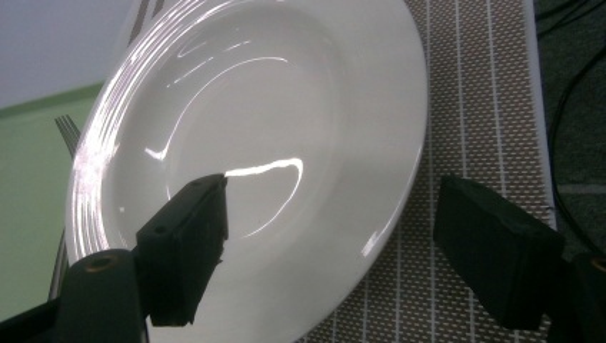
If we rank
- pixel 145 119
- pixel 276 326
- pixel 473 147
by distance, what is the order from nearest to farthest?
pixel 276 326, pixel 473 147, pixel 145 119

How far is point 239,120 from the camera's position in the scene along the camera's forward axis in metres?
0.19

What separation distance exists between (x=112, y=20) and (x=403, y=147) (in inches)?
13.90

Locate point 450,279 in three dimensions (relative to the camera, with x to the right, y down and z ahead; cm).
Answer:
(6.5, 4.7, 13.6)

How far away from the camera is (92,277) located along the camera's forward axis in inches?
2.31

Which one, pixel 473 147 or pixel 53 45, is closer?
pixel 473 147

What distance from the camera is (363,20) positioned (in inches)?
5.05

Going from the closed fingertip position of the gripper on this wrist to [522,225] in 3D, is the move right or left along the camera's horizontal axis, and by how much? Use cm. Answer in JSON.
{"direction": "right", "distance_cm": 3.9}

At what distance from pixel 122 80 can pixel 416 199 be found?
0.20 meters

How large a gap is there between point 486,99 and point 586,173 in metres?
0.75

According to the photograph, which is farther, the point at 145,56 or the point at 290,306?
the point at 145,56

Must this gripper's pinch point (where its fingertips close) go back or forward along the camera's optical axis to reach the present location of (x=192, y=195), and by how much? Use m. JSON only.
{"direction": "back", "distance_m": 0.027}

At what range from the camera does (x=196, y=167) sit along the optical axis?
19.2 centimetres

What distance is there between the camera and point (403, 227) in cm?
15.0

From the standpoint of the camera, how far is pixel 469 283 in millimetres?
81

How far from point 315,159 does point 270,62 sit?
72 mm

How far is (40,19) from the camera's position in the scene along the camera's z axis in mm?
434

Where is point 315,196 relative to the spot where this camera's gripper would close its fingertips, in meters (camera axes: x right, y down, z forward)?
(-0.003, 0.005, 0.033)

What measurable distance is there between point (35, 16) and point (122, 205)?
457mm

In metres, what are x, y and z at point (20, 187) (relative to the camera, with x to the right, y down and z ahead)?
(-0.294, 0.017, 0.322)

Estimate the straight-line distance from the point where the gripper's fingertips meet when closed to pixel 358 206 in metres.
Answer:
0.02

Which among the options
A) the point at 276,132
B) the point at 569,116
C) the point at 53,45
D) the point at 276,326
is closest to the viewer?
the point at 276,326

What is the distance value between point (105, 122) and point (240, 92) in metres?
0.10

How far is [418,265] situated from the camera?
0.14 meters

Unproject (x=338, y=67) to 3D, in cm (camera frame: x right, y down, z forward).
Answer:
(1.6, -4.8, 14.3)

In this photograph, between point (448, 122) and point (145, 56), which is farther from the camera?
point (145, 56)

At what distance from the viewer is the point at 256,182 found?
6.75 inches
